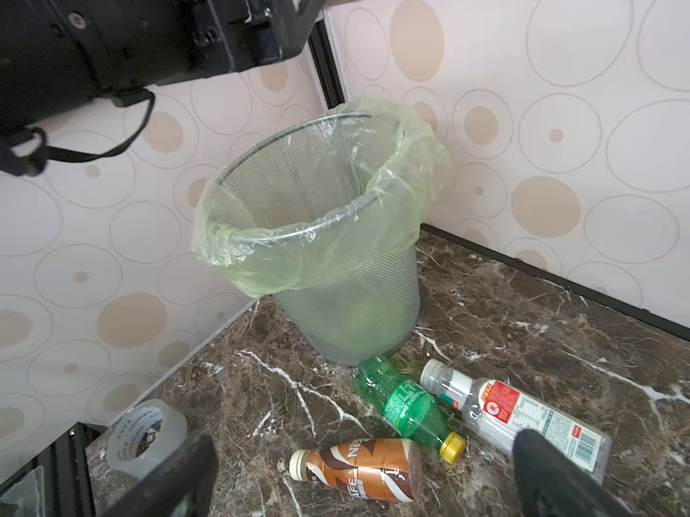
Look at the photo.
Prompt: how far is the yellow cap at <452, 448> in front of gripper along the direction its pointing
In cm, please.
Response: About 17.2 cm, forward only.

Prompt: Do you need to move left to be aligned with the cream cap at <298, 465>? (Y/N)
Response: Y.

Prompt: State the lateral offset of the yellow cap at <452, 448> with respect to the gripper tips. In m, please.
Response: Close to 0.101 m to the right.

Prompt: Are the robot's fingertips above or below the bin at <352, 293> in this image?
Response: In the image, the robot's fingertips are below the bin at <352, 293>.

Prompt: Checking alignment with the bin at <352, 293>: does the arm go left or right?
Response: I'm going with left.

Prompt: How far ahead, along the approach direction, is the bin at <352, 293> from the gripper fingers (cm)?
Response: Around 27.2 cm forward.

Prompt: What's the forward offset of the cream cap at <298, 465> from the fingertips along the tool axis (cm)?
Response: Estimated 18.7 cm.

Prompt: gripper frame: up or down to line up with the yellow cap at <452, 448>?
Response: The gripper should go down.

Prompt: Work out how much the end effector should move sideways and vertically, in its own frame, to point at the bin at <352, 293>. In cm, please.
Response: You'd move 1.5 cm to the left and 10.7 cm down.

